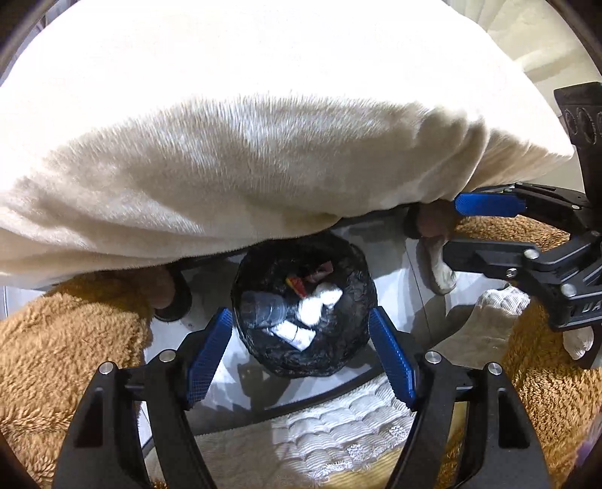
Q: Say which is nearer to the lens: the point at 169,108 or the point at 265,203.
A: point at 169,108
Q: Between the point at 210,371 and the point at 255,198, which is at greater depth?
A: point at 255,198
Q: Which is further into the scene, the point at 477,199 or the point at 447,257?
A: point at 477,199
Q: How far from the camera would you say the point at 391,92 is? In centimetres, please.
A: 8.6
